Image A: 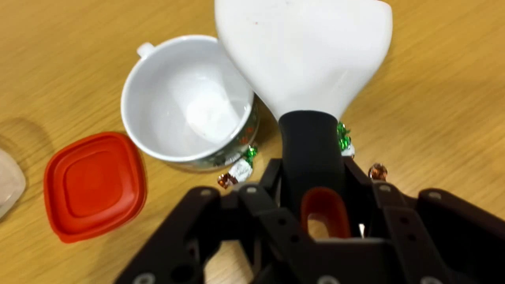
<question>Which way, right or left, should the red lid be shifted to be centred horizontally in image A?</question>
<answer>right</answer>
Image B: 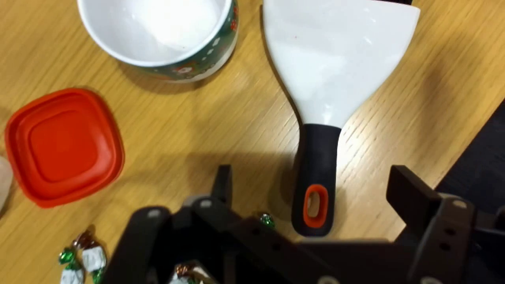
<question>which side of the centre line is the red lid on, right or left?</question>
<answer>left</answer>
